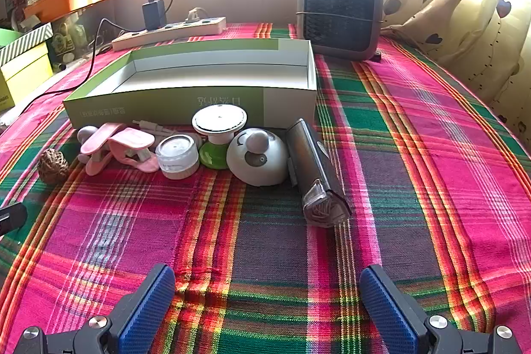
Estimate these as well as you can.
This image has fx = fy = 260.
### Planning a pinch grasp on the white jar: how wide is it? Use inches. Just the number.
1.0

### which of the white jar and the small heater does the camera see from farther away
small heater

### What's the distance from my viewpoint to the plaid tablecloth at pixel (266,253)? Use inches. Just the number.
5.0

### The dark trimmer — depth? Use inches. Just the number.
5.1

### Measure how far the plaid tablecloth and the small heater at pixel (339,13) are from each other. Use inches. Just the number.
12.6

